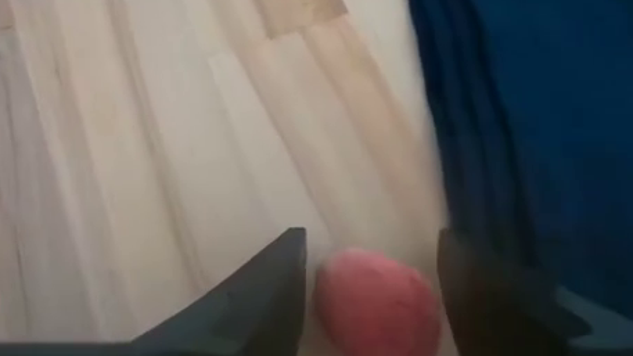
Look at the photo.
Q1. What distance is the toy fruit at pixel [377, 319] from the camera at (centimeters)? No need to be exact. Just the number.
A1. 9

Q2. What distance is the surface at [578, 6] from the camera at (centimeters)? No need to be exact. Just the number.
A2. 12

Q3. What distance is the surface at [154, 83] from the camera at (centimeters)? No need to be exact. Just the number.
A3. 11

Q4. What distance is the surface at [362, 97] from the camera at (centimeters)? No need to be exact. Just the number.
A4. 12

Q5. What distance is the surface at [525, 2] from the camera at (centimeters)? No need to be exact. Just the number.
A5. 11

